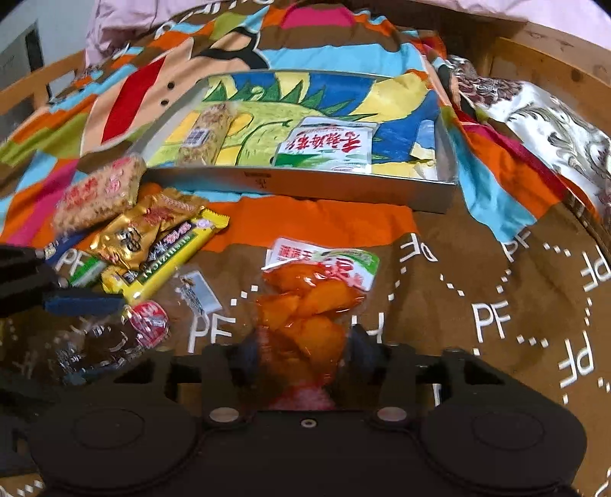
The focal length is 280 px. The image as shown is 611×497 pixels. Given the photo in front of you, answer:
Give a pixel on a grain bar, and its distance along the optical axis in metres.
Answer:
[204, 136], 0.267 metres

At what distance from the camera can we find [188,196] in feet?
0.773

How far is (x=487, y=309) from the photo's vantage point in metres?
0.159

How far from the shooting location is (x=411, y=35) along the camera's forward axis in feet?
1.460

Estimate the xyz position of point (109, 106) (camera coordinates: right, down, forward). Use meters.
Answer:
(-0.317, -0.250, 0.318)

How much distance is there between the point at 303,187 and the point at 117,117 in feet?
1.159

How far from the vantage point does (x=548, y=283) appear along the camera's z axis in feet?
0.470

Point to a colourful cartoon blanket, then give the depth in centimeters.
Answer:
(477, 314), 15.8 centimeters

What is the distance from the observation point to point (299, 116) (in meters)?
0.335

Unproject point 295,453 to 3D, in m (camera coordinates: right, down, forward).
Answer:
(-0.003, 0.036, 0.046)

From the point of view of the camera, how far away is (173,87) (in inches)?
14.78

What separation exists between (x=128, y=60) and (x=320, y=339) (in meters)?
0.639

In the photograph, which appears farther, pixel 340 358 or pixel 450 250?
pixel 450 250

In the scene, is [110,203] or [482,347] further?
[110,203]

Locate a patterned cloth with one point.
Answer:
(554, 126)

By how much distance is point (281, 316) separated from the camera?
13.3 cm

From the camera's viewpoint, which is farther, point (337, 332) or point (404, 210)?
point (404, 210)

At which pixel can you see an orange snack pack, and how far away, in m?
(309,306), 0.136 m

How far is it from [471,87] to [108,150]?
584mm

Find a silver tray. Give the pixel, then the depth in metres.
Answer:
(306, 182), 0.230 metres

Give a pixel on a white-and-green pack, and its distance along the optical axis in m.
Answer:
(328,143), 0.260 m

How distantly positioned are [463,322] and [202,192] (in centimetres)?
25.0

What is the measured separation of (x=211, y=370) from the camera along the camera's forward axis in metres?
0.075
